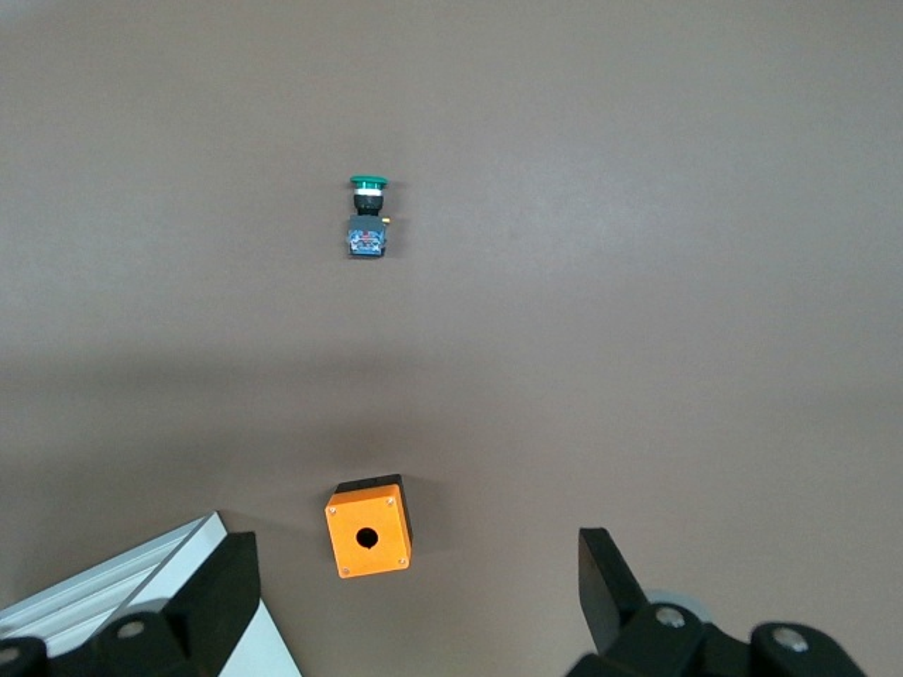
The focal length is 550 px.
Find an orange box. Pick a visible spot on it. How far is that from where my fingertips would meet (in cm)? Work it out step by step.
Where the fingertips would meet: at (418, 539), depth ≈ 16.4 cm
Orange box: at (368, 522), depth ≈ 54.7 cm
Forward = object depth − fingertip depth = 54.7 − 16.4 = 38.3 cm
Right of the fingertips ≈ -7.6 cm
Down from the fingertips ≈ 12.3 cm
Total distance = √(forward² + right² + down²) = √(38.3² + (-7.6)² + 12.3²) = 40.9 cm
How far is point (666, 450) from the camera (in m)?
0.601
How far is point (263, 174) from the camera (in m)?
0.564
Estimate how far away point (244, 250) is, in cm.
57.4
